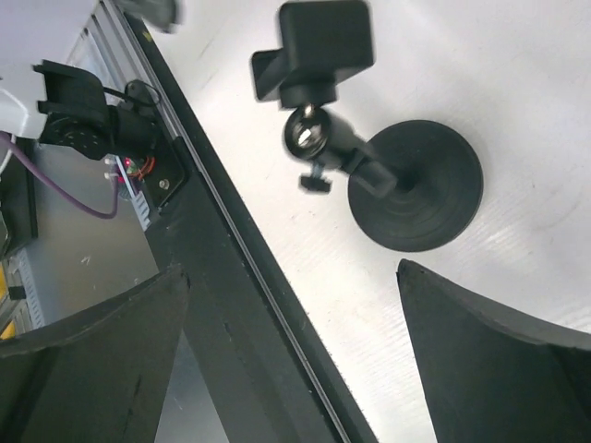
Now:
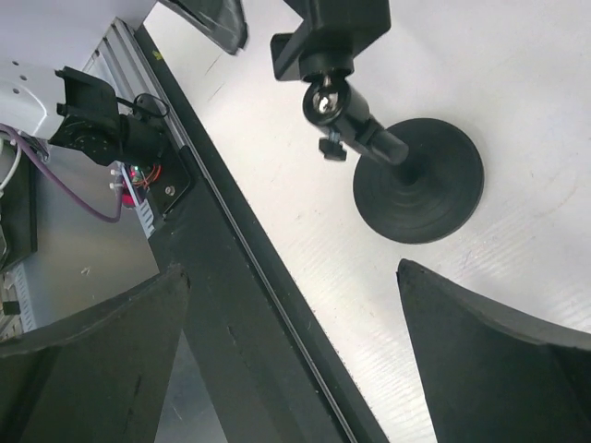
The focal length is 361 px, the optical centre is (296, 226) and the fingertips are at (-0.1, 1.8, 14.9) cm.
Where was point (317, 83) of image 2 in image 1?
[298, 113]
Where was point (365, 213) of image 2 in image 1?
[359, 219]
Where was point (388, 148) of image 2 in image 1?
[374, 181]
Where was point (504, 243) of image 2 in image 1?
[501, 256]
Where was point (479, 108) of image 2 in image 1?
[482, 111]
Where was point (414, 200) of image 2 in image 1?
[409, 209]
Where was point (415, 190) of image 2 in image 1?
[410, 199]
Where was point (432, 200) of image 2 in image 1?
[428, 210]
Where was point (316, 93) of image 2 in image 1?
[297, 124]
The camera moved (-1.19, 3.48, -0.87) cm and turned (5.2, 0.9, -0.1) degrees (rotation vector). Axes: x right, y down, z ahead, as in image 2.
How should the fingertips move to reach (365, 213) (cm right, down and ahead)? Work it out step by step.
Match in image 1: (359, 219)
Lens distortion: small
Without the rotation = (359, 219) rotated by (-5.2, -0.9, 0.1) degrees = (353, 252)
Parallax in y = 252 - 213 = 39 px
Pixels from centre = 252 - 226 = 26 px
Depth = (focal length * move down - pixels from centre * move ahead) / parallax = (361 * 3.48 - 26 * (-0.87)) / 39 = (1256.28 - (-22.62)) / 39 = 1278.9 / 39 = 32.8 cm
Right of the camera = (x - centre x) * depth / focal length = (365 - 296) * 32.8 / 361 = 6.3 cm
Down from the camera = (y - centre y) * depth / focal length = (213 - 226) * 32.8 / 361 = -1.2 cm
From the fingertips = (right, down, depth) - fingertips = (6.3, -1.2, 32.8) - (-0.1, 1.8, 14.9) = (6.4, -3.0, 17.9) cm
Would closing now pinch that exact spot? no
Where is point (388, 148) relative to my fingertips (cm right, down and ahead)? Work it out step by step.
Match in image 1: (374, 181)
Lens distortion: small
Without the rotation = (374, 181) rotated by (-5.2, -0.9, 0.1) degrees = (368, 214)
Parallax in y = 214 - 148 = 66 px
Pixels from centre = 214 - 226 = -12 px
Depth = (focal length * move down - pixels from centre * move ahead) / parallax = (361 * 3.48 - (-12) * (-0.87)) / 66 = (1256.28 - 10.44) / 66 = 1245.84 / 66 = 18.9 cm
Right of the camera = (x - centre x) * depth / focal length = (388 - 296) * 18.9 / 361 = 4.8 cm
Down from the camera = (y - centre y) * depth / focal length = (148 - 226) * 18.9 / 361 = -4.1 cm
From the fingertips = (right, down, depth) - fingertips = (4.8, -4.1, 18.9) - (-0.1, 1.8, 14.9) = (4.9, -5.9, 4.0) cm
Would closing now pinch that exact spot? no
